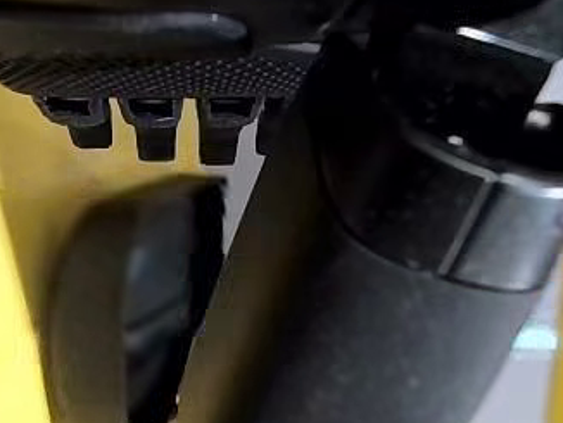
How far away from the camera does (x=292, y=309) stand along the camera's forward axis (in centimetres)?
6.8

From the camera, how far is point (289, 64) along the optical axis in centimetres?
7.4

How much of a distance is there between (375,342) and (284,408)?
0.056ft

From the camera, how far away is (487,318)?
66 millimetres

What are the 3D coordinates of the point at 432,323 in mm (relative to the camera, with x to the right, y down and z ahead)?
(17, 13, 66)

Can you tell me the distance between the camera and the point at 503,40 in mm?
63

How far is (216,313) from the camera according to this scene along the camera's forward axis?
3.12 inches

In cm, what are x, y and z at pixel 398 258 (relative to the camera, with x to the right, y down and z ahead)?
(1.3, 0.5, 6.2)

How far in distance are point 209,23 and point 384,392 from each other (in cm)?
5.2

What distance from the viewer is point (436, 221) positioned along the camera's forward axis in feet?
0.198

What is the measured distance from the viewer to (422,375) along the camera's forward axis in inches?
2.76

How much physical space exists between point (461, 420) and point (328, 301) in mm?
26

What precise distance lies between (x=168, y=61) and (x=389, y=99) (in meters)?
0.032

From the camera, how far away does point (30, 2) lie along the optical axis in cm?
5.3

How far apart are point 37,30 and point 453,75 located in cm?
4.9

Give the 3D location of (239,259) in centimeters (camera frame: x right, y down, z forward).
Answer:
(-0.6, 0.7, 7.4)

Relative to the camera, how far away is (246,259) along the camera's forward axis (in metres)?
0.072

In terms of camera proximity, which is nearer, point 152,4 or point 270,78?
point 152,4
